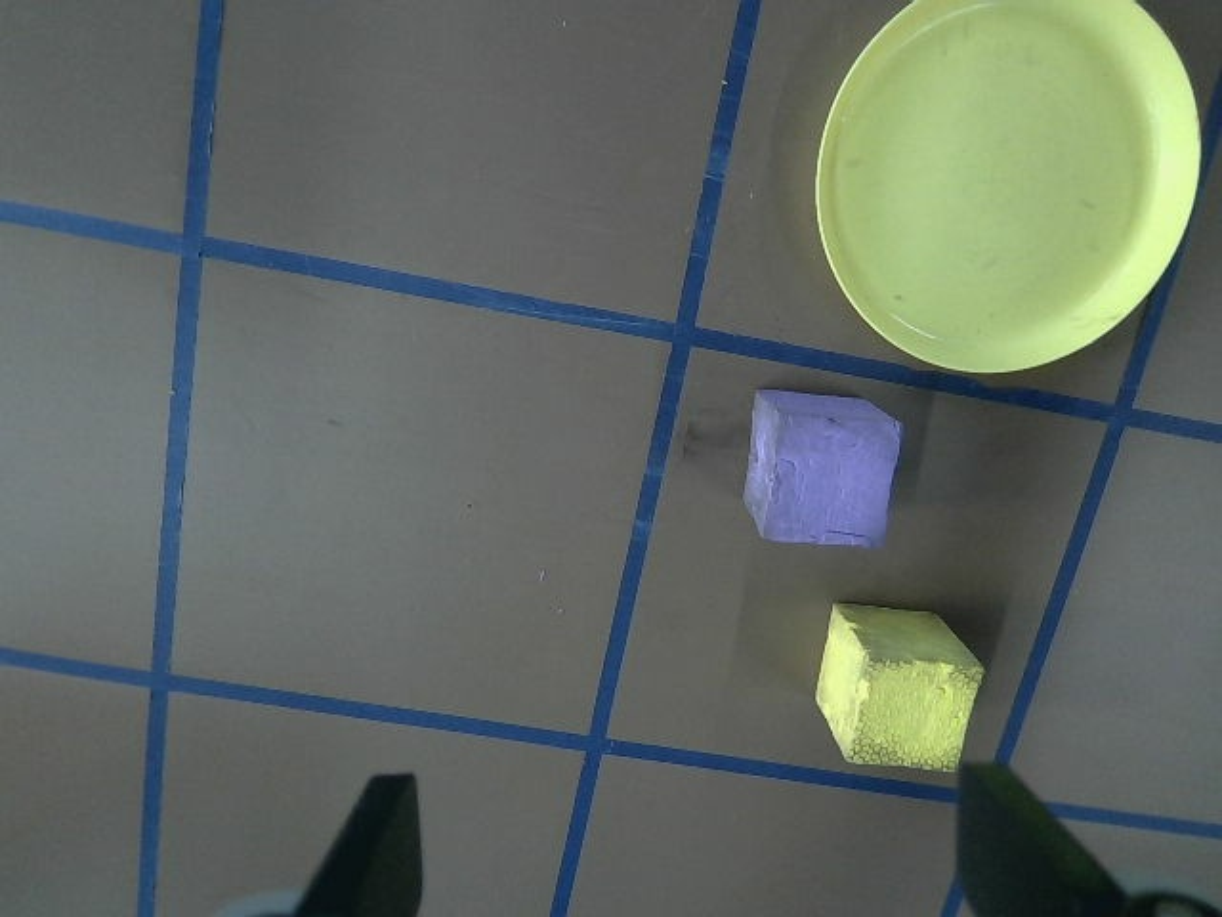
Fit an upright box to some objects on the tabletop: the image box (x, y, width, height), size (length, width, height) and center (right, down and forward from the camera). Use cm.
1. purple cube: [745, 390, 156, 156], [6.5, 6.2, 5.9], [9.9, 0.1, 43.4] cm
2. yellow cube: [815, 604, 168, 168], [6.4, 6.3, 6.2], [14.7, 11.5, 46.5] cm

